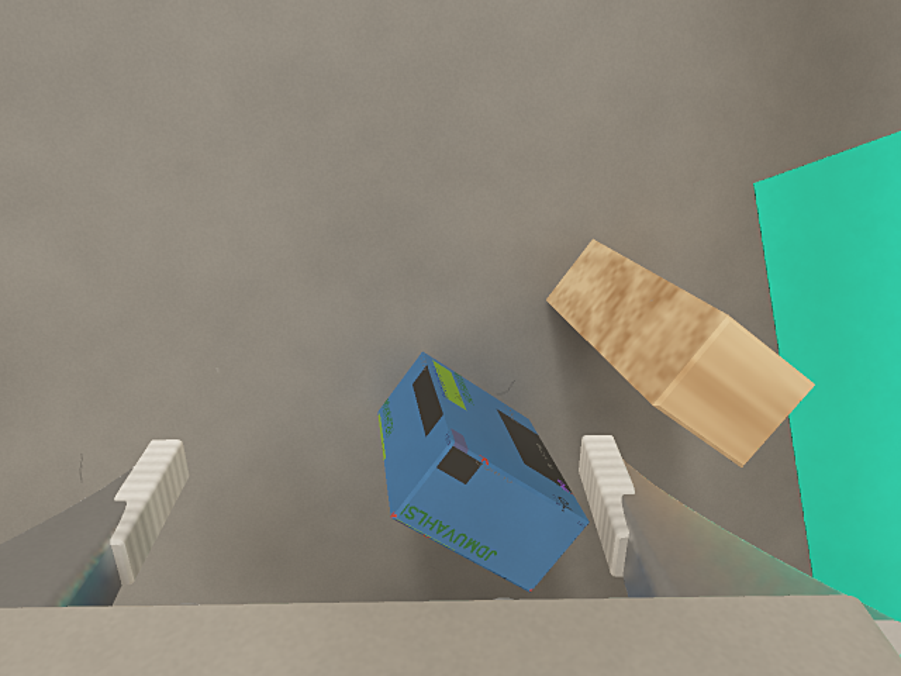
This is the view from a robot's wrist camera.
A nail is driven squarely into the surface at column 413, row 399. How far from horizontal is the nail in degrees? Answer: 0°
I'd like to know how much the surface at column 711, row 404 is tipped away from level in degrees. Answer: 0°
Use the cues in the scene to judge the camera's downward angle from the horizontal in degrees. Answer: 69°
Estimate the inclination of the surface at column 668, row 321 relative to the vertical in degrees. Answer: 0°
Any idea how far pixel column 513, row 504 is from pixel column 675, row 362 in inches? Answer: 2 inches
